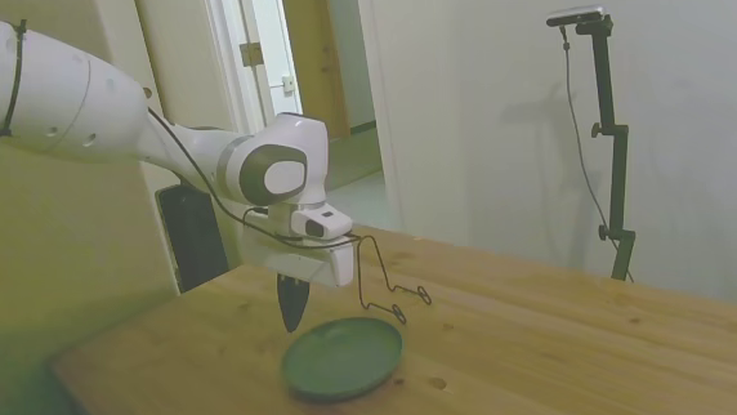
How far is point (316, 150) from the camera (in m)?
0.747
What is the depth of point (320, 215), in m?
0.760
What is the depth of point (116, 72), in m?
0.505
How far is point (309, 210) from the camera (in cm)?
75.6
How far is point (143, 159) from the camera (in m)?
0.652
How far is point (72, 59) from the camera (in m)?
0.465
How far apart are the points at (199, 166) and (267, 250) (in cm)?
18.2
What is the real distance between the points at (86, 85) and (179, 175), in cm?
26.4
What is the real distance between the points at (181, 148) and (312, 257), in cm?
24.4
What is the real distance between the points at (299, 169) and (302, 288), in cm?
20.9
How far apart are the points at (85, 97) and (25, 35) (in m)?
0.067
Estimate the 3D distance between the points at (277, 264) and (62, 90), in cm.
42.7
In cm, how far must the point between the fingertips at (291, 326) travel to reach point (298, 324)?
1.2
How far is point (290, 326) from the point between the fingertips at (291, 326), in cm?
1.4
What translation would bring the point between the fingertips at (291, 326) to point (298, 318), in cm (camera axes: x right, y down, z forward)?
1.2, -1.5, -0.7
